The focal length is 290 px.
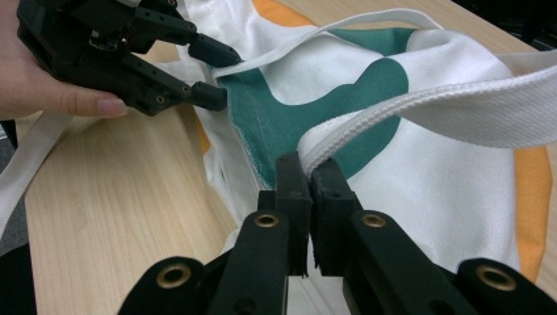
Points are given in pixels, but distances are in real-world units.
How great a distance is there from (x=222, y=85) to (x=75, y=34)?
4.37 inches

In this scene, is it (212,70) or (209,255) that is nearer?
(209,255)

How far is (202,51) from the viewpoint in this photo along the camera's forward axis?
242 mm

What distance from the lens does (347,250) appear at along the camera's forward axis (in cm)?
7.8

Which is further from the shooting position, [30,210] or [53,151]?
[53,151]

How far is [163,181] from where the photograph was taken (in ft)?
0.82

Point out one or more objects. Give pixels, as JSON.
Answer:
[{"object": "thick white strap", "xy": [422, 110]}]

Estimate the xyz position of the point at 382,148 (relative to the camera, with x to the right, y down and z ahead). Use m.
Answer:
(0.081, -0.007, 0.218)

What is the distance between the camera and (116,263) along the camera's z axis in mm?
211

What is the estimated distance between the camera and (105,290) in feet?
0.66

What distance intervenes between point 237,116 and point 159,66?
132mm

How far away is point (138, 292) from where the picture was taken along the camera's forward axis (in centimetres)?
5.4

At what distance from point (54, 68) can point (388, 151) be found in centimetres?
23.1

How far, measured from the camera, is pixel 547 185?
249mm

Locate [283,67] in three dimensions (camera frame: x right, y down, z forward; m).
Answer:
(0.005, -0.085, 0.265)

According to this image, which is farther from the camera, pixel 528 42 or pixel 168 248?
pixel 528 42

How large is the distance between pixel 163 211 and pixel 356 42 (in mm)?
239

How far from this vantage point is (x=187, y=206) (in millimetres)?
238
